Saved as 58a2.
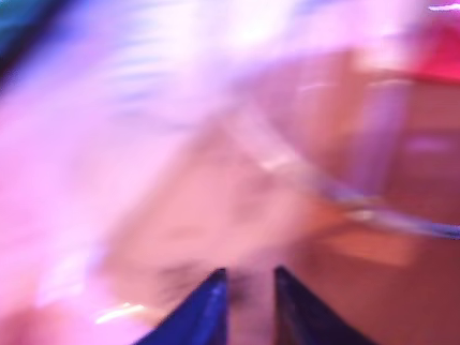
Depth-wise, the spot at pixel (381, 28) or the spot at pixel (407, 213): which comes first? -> spot at pixel (407, 213)
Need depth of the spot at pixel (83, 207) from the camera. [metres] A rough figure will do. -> 0.17
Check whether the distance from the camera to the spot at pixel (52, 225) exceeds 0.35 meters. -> No
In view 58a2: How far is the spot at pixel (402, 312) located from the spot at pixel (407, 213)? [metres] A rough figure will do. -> 0.03
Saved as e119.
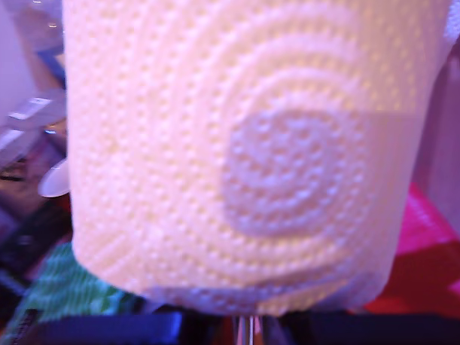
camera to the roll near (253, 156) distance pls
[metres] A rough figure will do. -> 0.07
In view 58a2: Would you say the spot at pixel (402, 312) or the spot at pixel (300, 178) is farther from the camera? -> spot at pixel (300, 178)
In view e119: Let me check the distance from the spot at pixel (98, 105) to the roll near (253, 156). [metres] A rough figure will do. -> 0.03
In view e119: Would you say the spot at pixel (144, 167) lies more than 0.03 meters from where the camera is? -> Yes
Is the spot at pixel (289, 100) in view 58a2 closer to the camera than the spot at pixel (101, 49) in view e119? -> No
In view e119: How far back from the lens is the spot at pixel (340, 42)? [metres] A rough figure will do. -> 0.06
